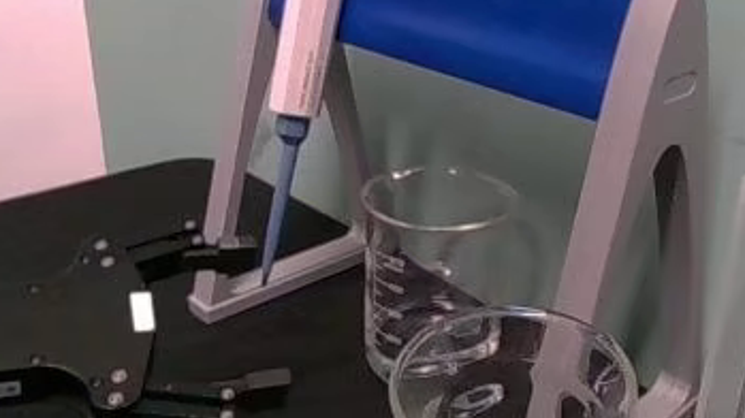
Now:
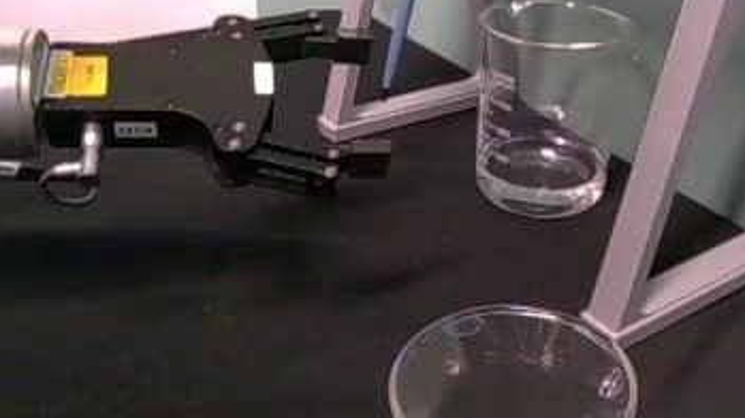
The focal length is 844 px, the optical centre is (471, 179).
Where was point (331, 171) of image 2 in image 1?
[227, 416]
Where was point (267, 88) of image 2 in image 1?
[148, 323]
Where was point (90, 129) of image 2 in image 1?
out of view
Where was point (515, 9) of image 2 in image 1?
[395, 177]
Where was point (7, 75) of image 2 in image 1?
out of view
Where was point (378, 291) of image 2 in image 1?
out of view
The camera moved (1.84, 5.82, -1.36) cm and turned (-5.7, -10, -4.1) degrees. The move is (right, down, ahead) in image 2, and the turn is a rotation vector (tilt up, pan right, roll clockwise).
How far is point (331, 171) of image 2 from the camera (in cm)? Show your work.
Match in image 1: (227, 416)
Lens distortion: small
Without the rotation = (227, 416) rotated by (5.7, 10, 4.1) degrees = (372, 309)
Shift in y = 309 − 171 = 138 px
Pixels from centre = 309 − 179 = 130 px
Depth = (focal length × move down − pixels from centre × move ahead) / shift = (844 × 5.82 − 130 × (-1.36)) / 138 = (4912.08 − (-176.8)) / 138 = 5088.88 / 138 = 36.9 cm
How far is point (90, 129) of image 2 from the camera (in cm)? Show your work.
Match in image 1: out of view, so can't triangulate
Depth by eye ≈ 35.5 cm
